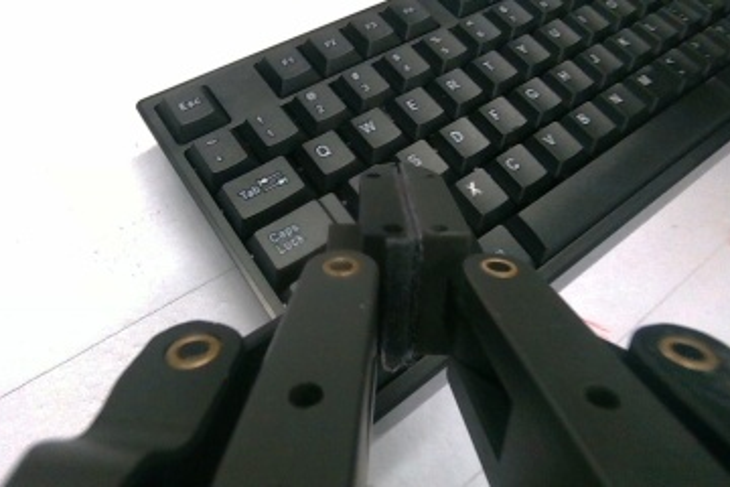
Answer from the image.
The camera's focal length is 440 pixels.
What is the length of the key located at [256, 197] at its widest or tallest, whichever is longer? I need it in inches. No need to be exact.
It's about 1 inch long.
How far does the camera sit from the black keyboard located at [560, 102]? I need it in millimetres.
Maybe 161 millimetres.
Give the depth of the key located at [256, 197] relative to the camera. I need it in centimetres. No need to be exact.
I'd estimate 13 centimetres.
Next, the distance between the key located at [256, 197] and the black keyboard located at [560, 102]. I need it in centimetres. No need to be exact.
The distance is about 11 centimetres.
